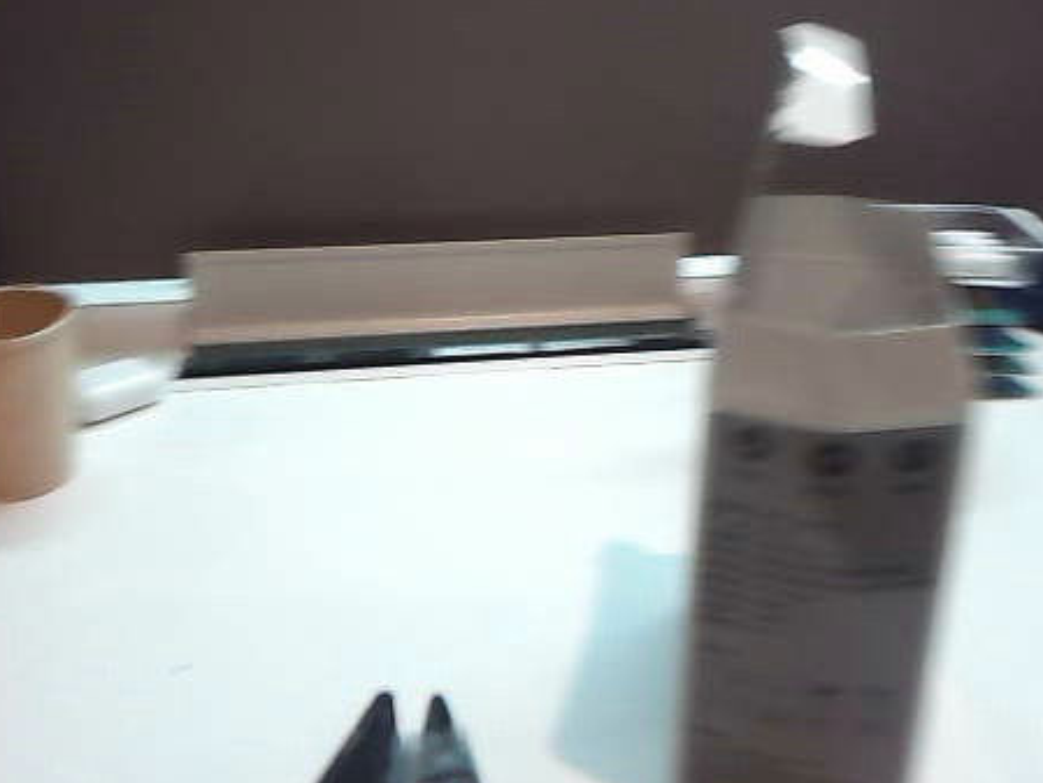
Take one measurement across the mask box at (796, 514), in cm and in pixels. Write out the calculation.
True span: about 7.1 cm
Edge pixels: (700, 499), (947, 538)
Apparent span = sqrt((947 - 700)^2 + (538 - 499)^2) = 250 px
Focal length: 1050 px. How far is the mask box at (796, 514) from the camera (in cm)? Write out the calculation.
Distance = focal length * true span / apparent span = 1050 * 7.1 / 250 = 29.8 cm
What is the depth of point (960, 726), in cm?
41.6
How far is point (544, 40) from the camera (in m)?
0.76
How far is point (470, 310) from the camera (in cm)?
79.7
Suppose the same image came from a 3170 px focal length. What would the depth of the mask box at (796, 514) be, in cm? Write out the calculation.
Distance = focal length * true span / apparent span = 3170 * 7.1 / 250 = 90.0 cm
